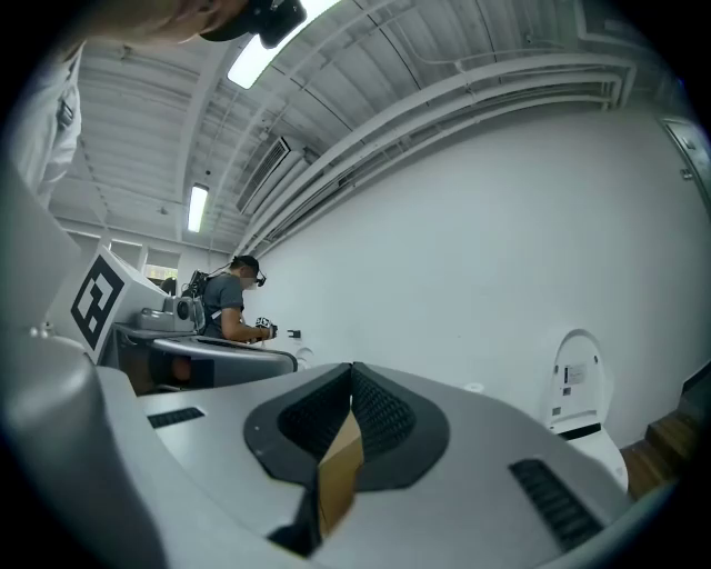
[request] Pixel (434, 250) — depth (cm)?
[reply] 110.3 cm
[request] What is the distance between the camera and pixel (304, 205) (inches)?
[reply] 79.2 in
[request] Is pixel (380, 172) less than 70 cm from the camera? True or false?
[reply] false
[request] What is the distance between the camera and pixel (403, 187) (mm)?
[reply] 1333 mm
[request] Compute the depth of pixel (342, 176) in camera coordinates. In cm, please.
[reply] 159.0 cm
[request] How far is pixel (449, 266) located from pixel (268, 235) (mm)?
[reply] 2695 mm
